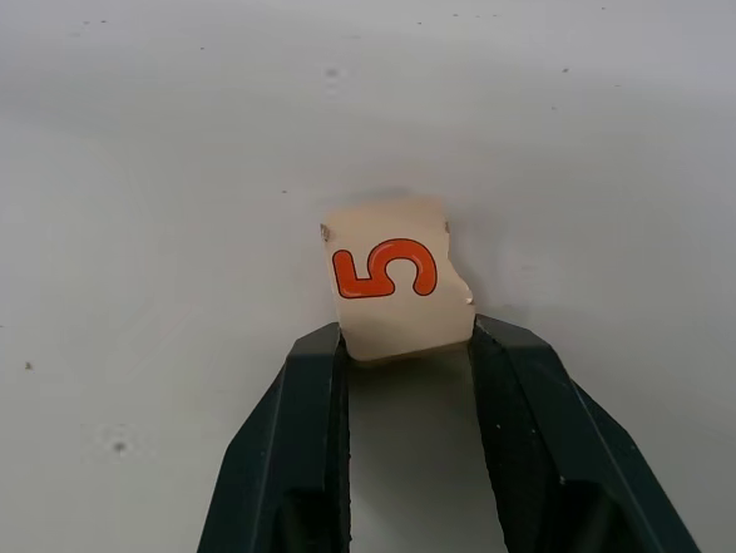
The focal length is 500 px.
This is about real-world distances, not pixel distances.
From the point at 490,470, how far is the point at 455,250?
0.169 ft

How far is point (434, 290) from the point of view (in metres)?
0.097

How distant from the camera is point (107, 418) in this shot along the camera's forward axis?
0.104 metres

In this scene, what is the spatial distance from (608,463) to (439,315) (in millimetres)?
41

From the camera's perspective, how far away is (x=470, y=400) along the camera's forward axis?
0.326ft

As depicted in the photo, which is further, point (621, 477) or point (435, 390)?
point (435, 390)

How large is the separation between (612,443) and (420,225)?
0.182 feet

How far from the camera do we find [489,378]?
8.4 centimetres

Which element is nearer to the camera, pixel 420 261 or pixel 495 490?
pixel 495 490

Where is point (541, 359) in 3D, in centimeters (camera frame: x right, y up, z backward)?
(2.6, -1.2, -7.4)

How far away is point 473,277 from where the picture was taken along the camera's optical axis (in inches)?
4.41

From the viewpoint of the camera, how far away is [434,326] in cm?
9.4

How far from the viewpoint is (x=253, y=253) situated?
0.118 metres

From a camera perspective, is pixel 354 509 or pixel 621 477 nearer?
pixel 621 477

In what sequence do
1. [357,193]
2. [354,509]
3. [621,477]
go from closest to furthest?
1. [621,477]
2. [354,509]
3. [357,193]

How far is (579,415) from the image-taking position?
0.065 m

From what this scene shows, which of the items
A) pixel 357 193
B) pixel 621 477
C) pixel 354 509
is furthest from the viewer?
pixel 357 193

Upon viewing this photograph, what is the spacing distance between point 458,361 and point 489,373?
2.0 cm

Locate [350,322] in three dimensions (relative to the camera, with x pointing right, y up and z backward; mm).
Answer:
(-3, -9, -95)

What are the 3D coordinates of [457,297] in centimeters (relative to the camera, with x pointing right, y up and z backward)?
(1.7, -0.4, -9.7)

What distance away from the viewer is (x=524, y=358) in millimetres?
75
